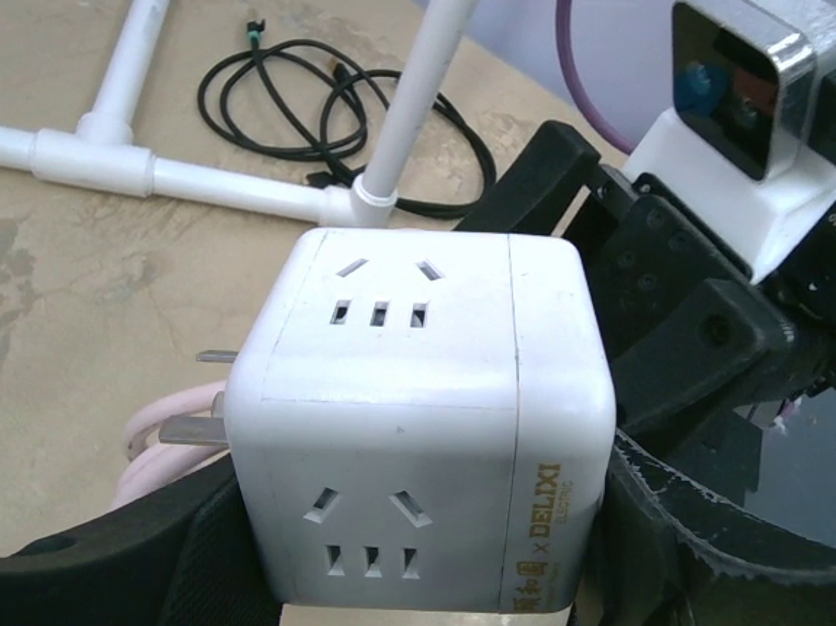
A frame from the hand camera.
[request] Suppose two copies of the pipe @ <105, 122> slid sideways at the same speed in opposite directions. Which way, left or right, is the one that exits the photo last going?
[reply] Right
[request] Would the plug @ <422, 404> need a longer hook than the pipe @ <105, 122> to pull it in to the camera?
[reply] No
[request] If the pipe @ <105, 122> were pushed directly away from the plug @ <422, 404>, would it move to the left or right in the image?
[reply] Left
[request] Comparing closeness to the camera, which of these claims is accurate: the plug @ <422, 404> is nearer or the pipe @ <105, 122> is nearer?
[reply] The plug is nearer
